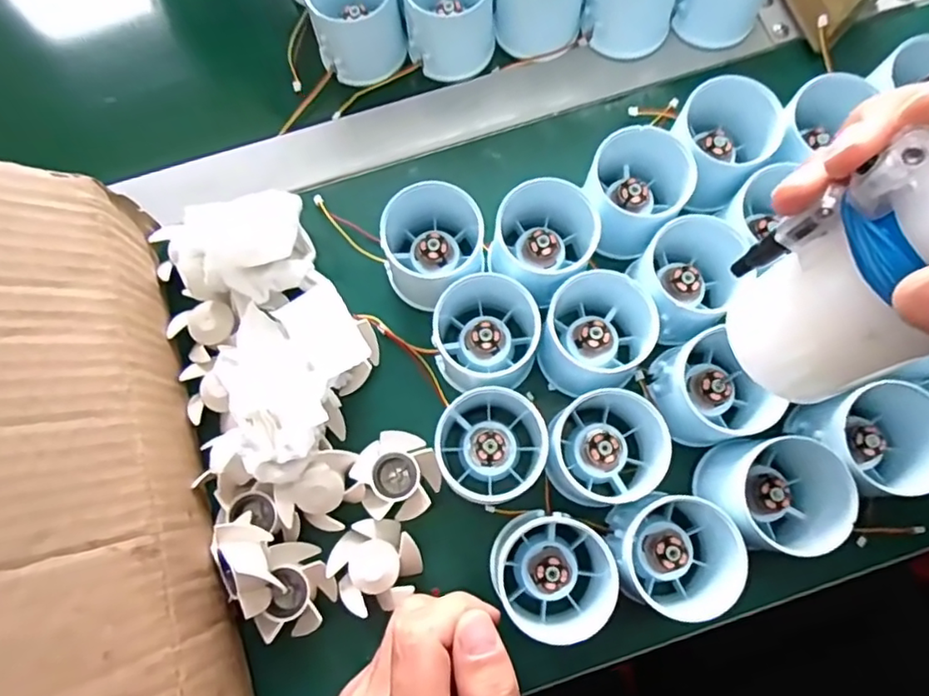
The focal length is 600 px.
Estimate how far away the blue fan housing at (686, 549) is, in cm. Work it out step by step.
Edge pixels: (607, 543), (745, 544)
Actual size ~ 6.5 cm
Size in pixels = sqrt((745 - 607)**2 + (544 - 543)**2) = 138 px
Depth = focal length * actual size / size in pixels = 600 * 6.5 / 138 = 28.3 cm
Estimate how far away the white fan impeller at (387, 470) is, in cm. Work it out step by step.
Edge pixels: (348, 475), (441, 475)
Actual size ~ 4.7 cm
Size in pixels = 441 - 348 = 93 px
Depth = focal length * actual size / size in pixels = 600 * 4.7 / 93 = 30.3 cm
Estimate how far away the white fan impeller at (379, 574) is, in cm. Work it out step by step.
Edge pixels: (340, 598), (413, 539)
Actual size ~ 4.6 cm
Size in pixels = sqrt((413 - 340)**2 + (598 - 539)**2) = 94 px
Depth = focal length * actual size / size in pixels = 600 * 4.6 / 94 = 29.4 cm
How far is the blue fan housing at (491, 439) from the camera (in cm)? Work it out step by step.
Edge pixels: (491, 386), (491, 505)
Actual size ~ 5.9 cm
Size in pixels = 505 - 386 = 119 px
Depth = focal length * actual size / size in pixels = 600 * 5.9 / 119 = 29.7 cm
